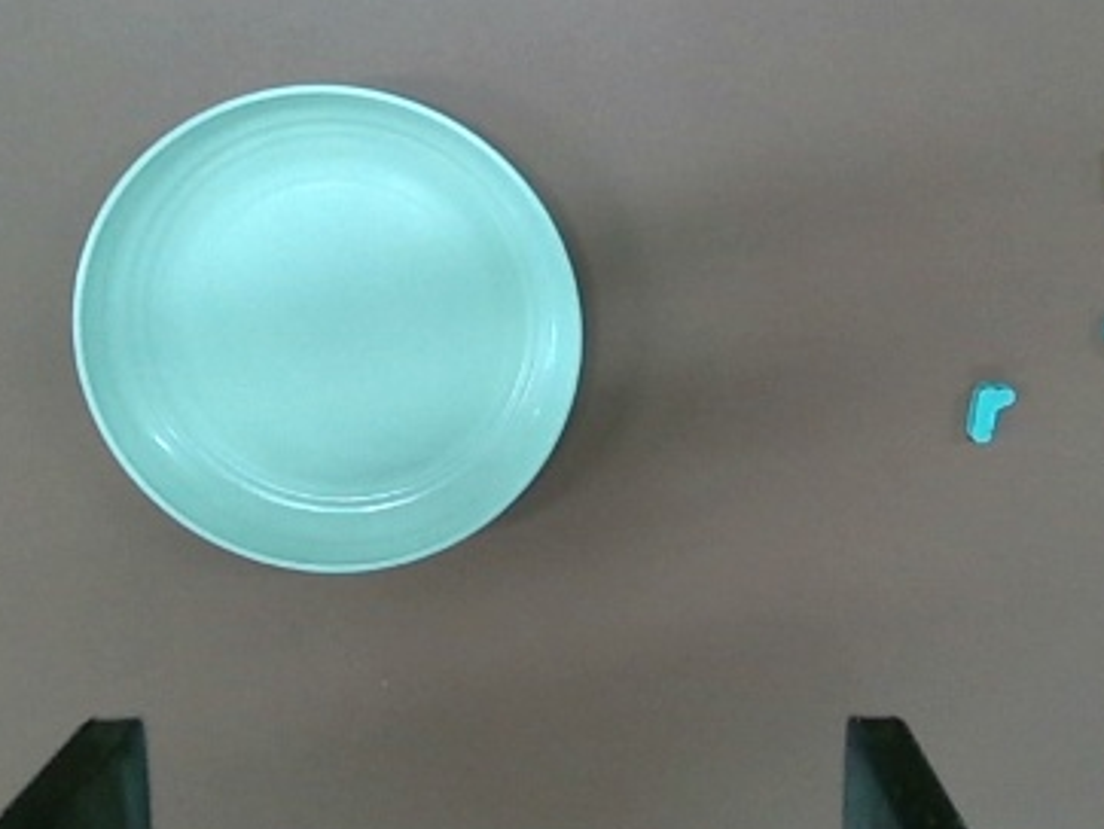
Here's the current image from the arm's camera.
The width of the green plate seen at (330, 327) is 7.8 inches.
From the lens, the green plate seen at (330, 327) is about 19.0 inches away.
